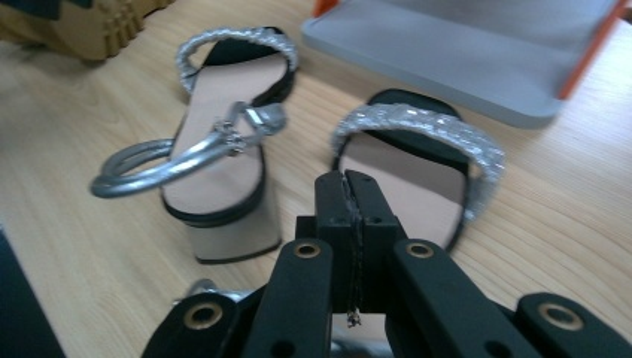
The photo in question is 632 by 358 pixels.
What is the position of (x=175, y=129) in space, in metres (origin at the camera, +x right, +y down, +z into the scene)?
(-0.113, -0.040, 0.261)

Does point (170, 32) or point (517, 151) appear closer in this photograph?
point (517, 151)

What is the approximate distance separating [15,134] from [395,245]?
0.344m

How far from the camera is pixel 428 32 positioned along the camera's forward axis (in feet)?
1.015

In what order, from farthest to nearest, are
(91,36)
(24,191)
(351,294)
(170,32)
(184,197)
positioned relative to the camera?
(170,32) → (91,36) → (24,191) → (184,197) → (351,294)

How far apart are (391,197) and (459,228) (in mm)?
40

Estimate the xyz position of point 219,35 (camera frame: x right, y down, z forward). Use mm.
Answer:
(-79, -119, 268)

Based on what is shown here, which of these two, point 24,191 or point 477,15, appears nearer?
point 24,191

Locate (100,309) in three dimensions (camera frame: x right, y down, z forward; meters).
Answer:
(-0.116, 0.071, 0.175)

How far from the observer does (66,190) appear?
9.04 inches

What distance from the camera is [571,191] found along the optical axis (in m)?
0.199

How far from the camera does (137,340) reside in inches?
6.43

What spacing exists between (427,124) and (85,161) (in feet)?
0.809

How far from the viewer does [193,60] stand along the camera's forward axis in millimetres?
323

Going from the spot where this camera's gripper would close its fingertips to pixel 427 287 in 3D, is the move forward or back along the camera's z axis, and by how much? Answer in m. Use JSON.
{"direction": "back", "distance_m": 0.060}

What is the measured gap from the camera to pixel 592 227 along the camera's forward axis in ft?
0.603

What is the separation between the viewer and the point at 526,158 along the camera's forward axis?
0.217 meters

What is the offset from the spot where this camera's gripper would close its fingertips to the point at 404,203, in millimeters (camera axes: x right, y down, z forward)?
(42, 8, 70)

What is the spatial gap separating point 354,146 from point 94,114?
23.2 cm

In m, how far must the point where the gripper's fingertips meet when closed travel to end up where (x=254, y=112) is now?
0.072

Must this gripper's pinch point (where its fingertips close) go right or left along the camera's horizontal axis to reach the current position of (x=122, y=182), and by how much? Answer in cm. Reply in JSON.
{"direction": "left", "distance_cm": 8.0}

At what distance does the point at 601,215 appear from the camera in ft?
0.616

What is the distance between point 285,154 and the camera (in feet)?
0.773

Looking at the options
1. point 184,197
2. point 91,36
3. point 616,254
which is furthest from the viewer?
point 91,36

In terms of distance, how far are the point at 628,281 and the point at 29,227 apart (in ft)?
1.154

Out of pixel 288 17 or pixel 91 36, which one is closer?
pixel 91 36

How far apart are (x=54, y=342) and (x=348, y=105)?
0.778 ft
